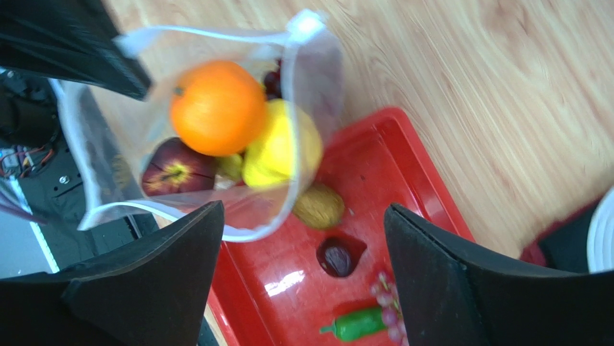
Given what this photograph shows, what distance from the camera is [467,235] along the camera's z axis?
13.02 inches

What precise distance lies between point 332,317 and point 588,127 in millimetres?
413

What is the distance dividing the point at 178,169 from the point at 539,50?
46.6cm

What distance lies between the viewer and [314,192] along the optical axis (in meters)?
0.373

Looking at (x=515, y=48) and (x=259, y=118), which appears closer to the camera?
(x=259, y=118)

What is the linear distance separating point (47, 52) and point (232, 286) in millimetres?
311

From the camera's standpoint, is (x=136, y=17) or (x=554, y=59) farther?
(x=136, y=17)

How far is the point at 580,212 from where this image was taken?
1.273ft

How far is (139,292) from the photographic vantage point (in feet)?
0.248

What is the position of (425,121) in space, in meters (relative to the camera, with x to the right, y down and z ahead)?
(0.163, -0.067, 0.411)

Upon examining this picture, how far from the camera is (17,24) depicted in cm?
15.1

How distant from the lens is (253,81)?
0.781 ft

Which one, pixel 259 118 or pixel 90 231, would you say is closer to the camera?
pixel 259 118

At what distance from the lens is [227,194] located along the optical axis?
0.890 ft

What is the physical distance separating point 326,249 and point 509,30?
0.374 m

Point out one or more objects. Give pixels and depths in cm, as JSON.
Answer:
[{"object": "green pepper", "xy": [357, 324], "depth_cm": 37.2}]

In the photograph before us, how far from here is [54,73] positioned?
175mm

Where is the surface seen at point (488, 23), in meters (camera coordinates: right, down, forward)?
(0.246, -0.198, 0.408)
